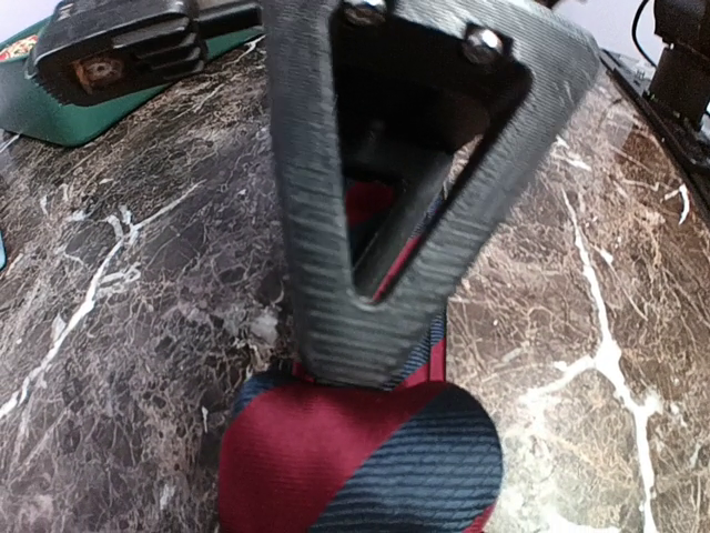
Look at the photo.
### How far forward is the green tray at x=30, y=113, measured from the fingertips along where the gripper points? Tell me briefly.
Roughly 175 mm.

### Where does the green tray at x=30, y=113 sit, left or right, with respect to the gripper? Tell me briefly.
The green tray at x=30, y=113? left.

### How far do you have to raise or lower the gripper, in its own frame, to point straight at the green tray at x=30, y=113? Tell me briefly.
112 mm up relative to the gripper axis.

